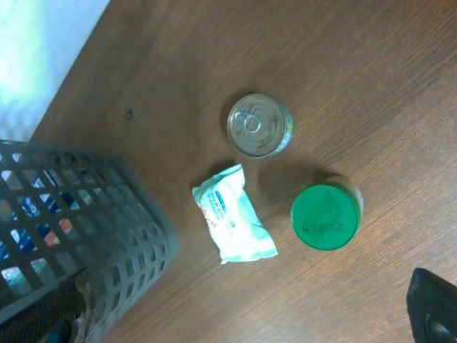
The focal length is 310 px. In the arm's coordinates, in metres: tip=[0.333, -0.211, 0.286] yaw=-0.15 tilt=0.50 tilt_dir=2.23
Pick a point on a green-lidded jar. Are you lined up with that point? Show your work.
Green-lidded jar: pixel (327, 212)
Where the gripper would land: (338, 188)
Gap right in the image ≈ -0.011 m
Gap up in the image ≈ -0.024 m
Image right, in the arm's axes = (cos(yaw), sin(yaw)) = (cos(-0.15), sin(-0.15)) = (0.989, -0.149)
Image up, in the arm's axes = (-sin(yaw), cos(yaw)) = (0.149, 0.989)
Move = gap right × image right + gap up × image up = -0.011 × (0.989, -0.149) + (-0.024) × (0.149, 0.989) = (-0.014, -0.022) m
Goal = tip + move = (0.333, -0.211) + (-0.014, -0.022) = (0.319, -0.233) m
Distance to move = √((-0.014)² + (-0.022)²) = 0.026 m
Lined up (within 0.02 m)? 0.026 ≥ 0.02, so no
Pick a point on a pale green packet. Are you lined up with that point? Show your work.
Pale green packet: pixel (240, 234)
Where the gripper would land: (338, 188)
Gap right in the image ≈ -0.122 m
Gap up in the image ≈ -0.070 m
Image right, in the arm's axes = (cos(yaw), sin(yaw)) = (cos(-0.15), sin(-0.15)) = (0.989, -0.149)
Image up, in the arm's axes = (-sin(yaw), cos(yaw)) = (0.149, 0.989)
Move = gap right × image right + gap up × image up = -0.122 × (0.989, -0.149) + (-0.070) × (0.149, 0.989) = (-0.131, -0.051) m
Goal = tip + move = (0.333, -0.211) + (-0.131, -0.051) = (0.202, -0.262) m
Distance to move = √((-0.131)² + (-0.051)²) = 0.141 m
Lined up (within 0.02 m)? 0.141 ≥ 0.02, so no
